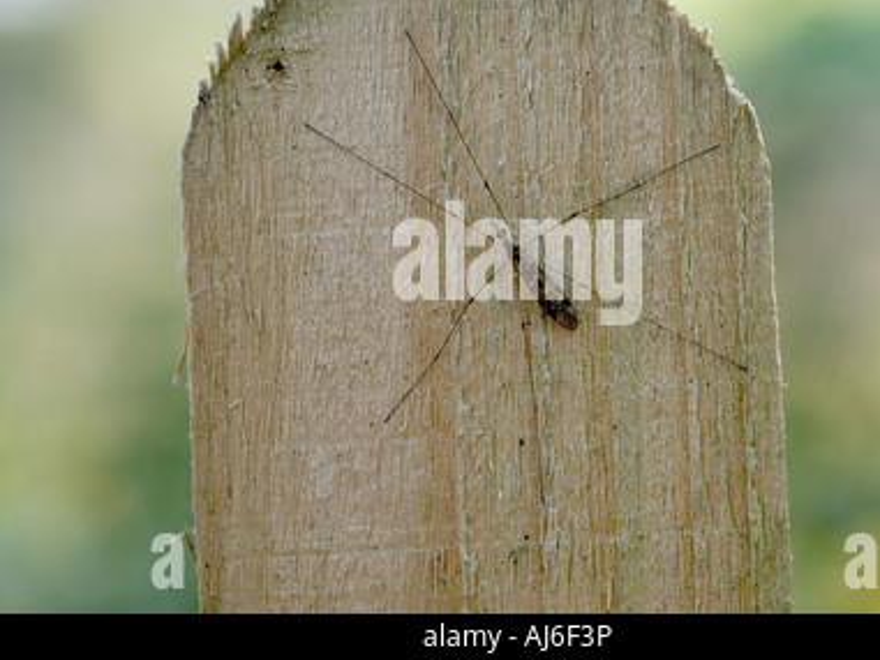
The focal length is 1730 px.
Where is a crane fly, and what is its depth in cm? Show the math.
Position in the image: (506, 234)
Endpoints: (303, 123), (747, 368)
Span in pixels = sqrt((747 - 303)^2 + (368 - 123)^2) = 507 px
True span ≈ 6.2 cm
Distance from the camera = focal length * true span / span in pixels = 1730 * 6.2 / 507 = 21.2 cm
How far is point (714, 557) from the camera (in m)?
0.217
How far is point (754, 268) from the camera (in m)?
0.215
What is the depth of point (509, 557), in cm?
21.4
